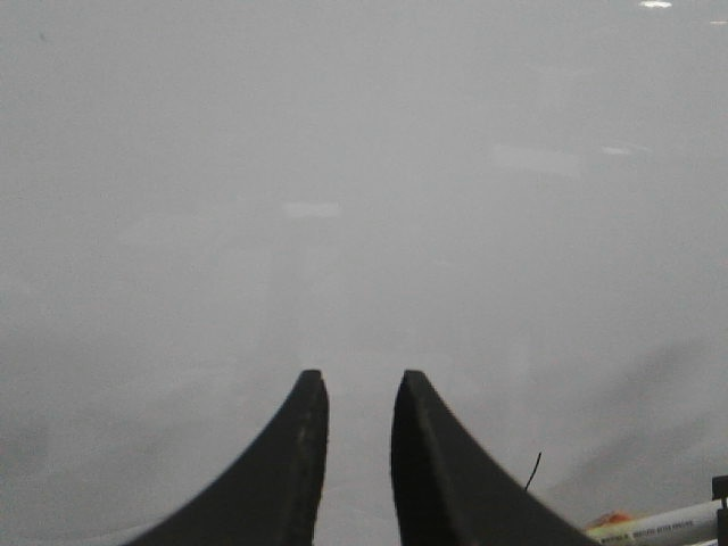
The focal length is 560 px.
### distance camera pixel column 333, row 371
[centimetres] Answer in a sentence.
The camera is 25.9 centimetres from pixel column 333, row 371.

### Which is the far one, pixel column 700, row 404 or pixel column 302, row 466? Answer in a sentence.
Pixel column 700, row 404 is further away.

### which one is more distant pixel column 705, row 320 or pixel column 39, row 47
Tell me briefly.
Probably pixel column 705, row 320.

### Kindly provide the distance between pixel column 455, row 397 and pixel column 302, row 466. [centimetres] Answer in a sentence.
I get 21.5 centimetres.

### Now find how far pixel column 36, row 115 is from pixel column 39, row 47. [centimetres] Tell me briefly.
roughly 2.4 centimetres

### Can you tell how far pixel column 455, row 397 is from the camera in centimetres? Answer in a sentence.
That's 28.2 centimetres.

